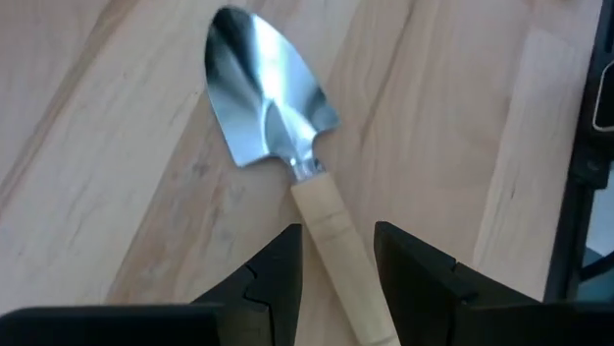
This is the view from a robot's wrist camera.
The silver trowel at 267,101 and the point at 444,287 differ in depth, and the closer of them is the point at 444,287.
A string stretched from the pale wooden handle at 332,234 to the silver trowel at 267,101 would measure 6 cm.
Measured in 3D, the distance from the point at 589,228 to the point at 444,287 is 16 cm.
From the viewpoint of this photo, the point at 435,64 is 17 cm away.
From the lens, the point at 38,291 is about 11 cm away.
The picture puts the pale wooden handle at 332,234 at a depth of 13 cm.
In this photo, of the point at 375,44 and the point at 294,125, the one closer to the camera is the point at 294,125.
